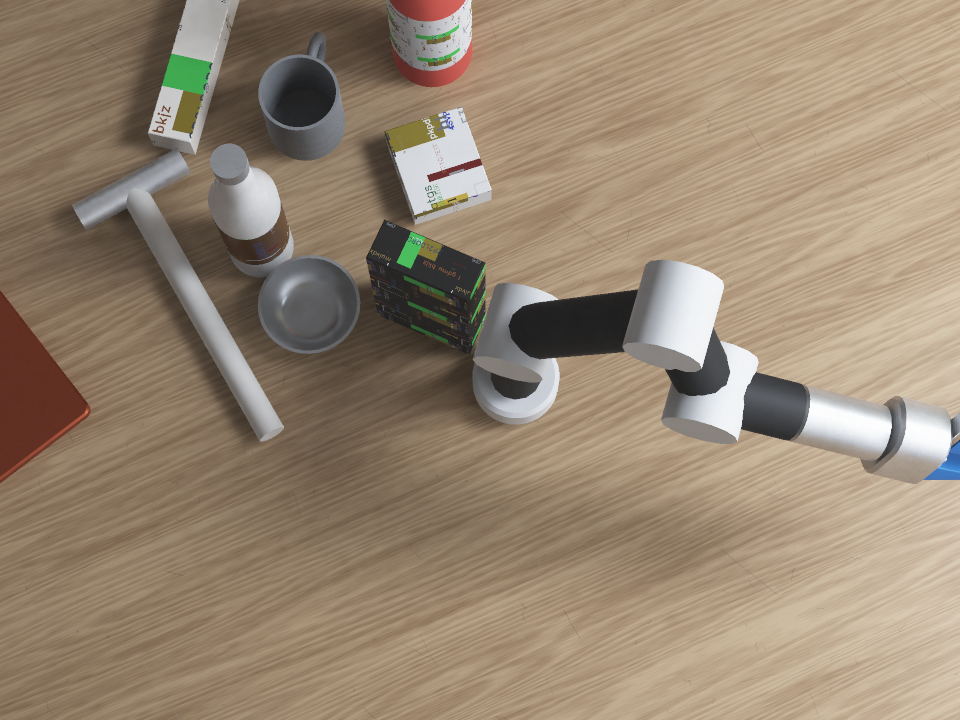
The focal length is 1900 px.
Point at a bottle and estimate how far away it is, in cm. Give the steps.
Location: (248, 213)
Edges: (216, 222), (278, 196)
Size in pixels = √((278 − 216)² + (222 − 196)²) = 67 px
Physical size ≈ 5.8 cm
Distance = focal length × physical size / size in pixels = 1900 × 5.8 / 67 = 164.5 cm
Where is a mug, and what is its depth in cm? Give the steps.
Location: (303, 104)
Edges: (288, 56), (317, 158)
Size in pixels = √((317 − 288)² + (158 − 56)²) = 106 px
Physical size ≈ 9.9 cm
Distance = focal length × physical size / size in pixels = 1900 × 9.9 / 106 = 177.5 cm
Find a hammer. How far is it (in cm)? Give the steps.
Location: (182, 277)
Edges: (124, 176), (267, 439)
Size in pixels = √((267 − 124)² + (439 − 176)²) = 299 px
Physical size ≈ 28.3 cm
Distance = focal length × physical size / size in pixels = 1900 × 28.3 / 299 = 179.8 cm
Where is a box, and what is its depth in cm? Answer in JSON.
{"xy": [427, 286], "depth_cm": 157.0}
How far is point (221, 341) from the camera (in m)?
1.711
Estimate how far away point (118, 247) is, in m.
1.760
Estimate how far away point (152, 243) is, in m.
1.737
